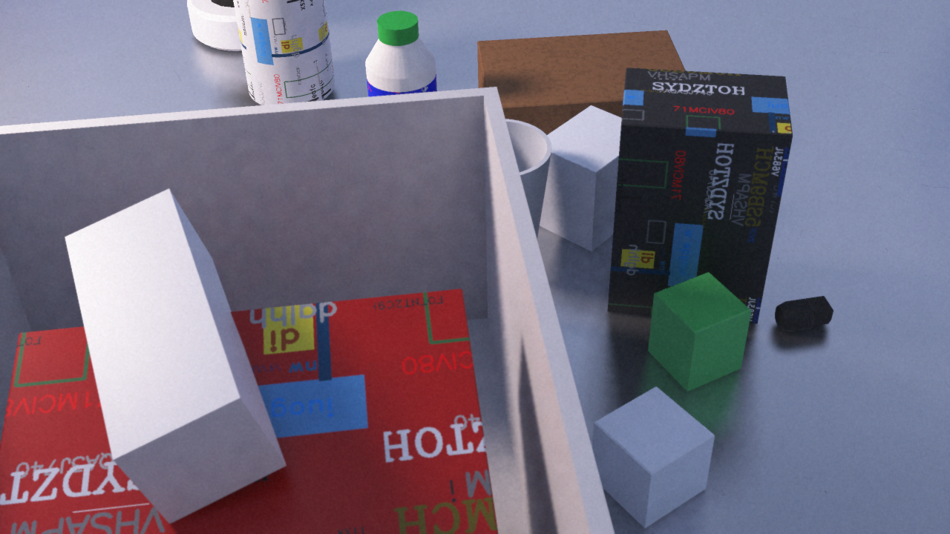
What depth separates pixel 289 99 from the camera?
92.7cm

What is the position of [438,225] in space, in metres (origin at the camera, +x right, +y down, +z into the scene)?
(-0.022, -0.025, 0.680)

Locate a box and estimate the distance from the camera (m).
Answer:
(698, 183), 0.665 m

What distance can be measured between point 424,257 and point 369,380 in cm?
18.9

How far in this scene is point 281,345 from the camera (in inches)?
20.81

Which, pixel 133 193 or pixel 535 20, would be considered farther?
pixel 535 20

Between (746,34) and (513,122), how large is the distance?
0.374 metres

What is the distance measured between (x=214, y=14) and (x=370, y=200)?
1.395ft

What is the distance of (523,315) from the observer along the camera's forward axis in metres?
0.535

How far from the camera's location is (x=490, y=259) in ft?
2.208

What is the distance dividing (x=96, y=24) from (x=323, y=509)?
0.743m

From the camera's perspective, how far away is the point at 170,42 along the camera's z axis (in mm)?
1039

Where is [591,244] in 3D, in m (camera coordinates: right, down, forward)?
(0.081, -0.016, 0.784)

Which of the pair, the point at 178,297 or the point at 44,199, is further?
the point at 44,199

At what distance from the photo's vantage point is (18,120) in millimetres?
939

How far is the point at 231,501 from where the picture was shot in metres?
0.477

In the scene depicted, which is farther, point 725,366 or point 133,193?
point 725,366

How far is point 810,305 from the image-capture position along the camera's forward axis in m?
0.715
